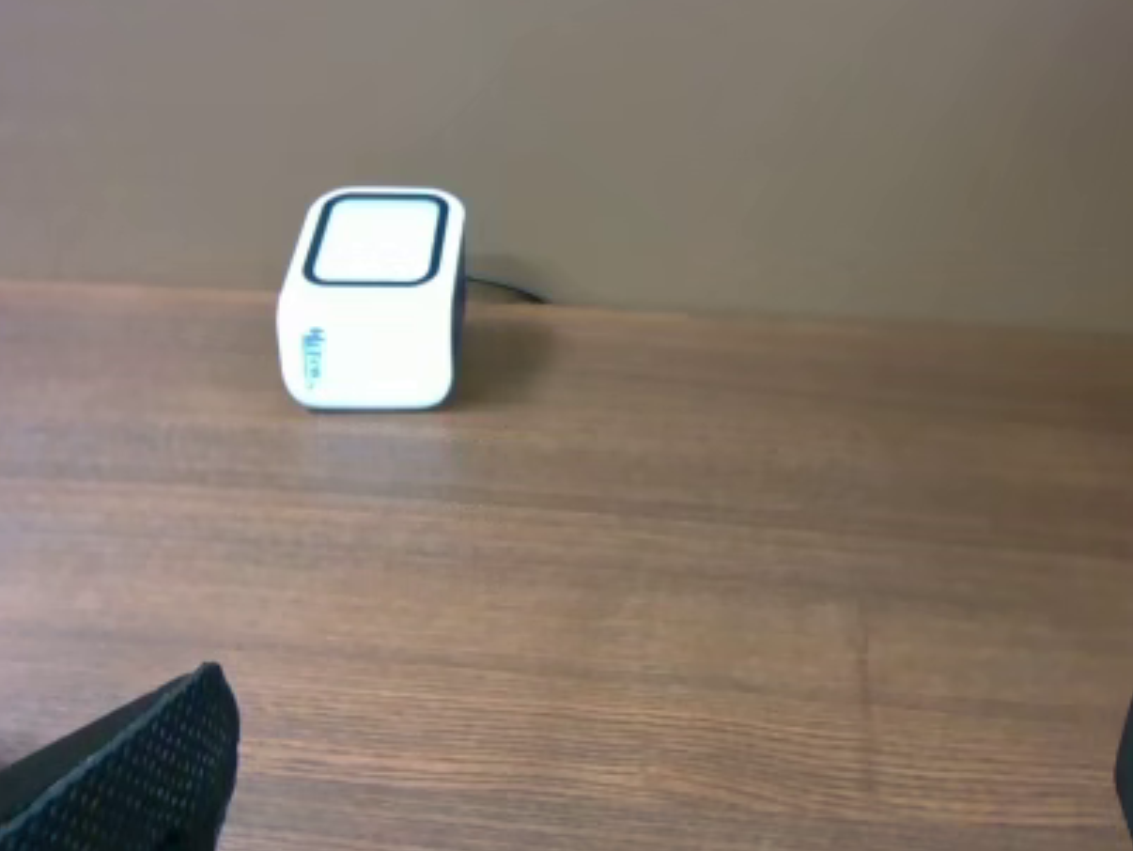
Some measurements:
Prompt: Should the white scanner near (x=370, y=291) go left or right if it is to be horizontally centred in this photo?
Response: Right

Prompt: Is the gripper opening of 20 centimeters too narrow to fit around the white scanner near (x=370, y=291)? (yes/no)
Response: No

